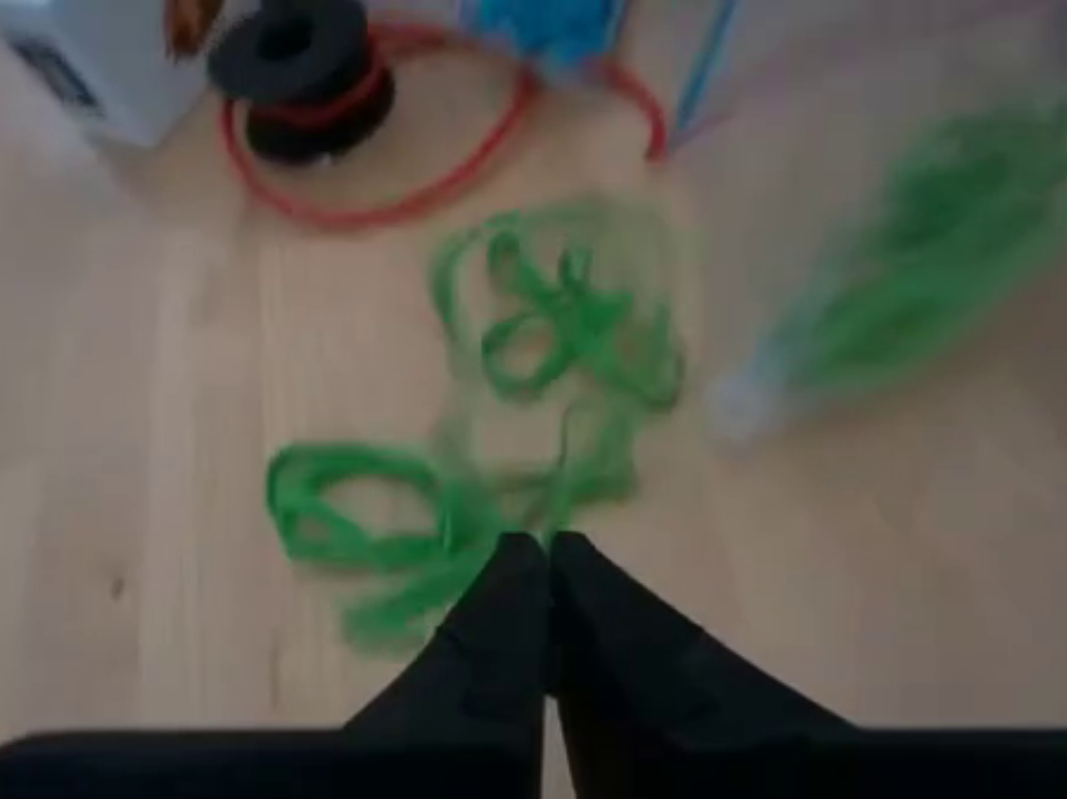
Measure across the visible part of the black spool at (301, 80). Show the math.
Real size ≈ 5.2 cm
Endpoints: (250, 109), (370, 42)
Apparent size = √((370 − 250)² + (109 − 42)²) = 137 px
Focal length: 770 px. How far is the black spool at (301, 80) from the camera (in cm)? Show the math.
Depth = focal length × real size ÷ apparent size = 770 × 5.2 ÷ 137 = 29.2 cm
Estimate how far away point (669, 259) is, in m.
0.246
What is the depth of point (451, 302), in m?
0.259
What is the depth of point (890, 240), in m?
0.229
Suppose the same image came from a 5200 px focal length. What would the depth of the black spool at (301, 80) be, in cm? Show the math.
Depth = focal length × real size ÷ apparent size = 5200 × 5.2 ÷ 137 = 197.4 cm
